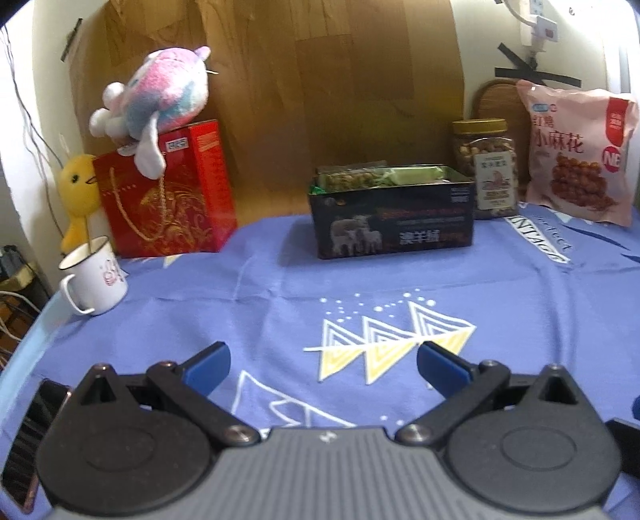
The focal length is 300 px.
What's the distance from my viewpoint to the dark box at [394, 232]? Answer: 350 millimeters
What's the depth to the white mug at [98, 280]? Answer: 311 millimeters
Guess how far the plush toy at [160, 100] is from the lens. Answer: 291 millimeters
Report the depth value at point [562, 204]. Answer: 388 millimeters
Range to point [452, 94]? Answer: 396 millimeters
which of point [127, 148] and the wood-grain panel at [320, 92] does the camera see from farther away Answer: the wood-grain panel at [320, 92]
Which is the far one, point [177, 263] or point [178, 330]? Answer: point [177, 263]
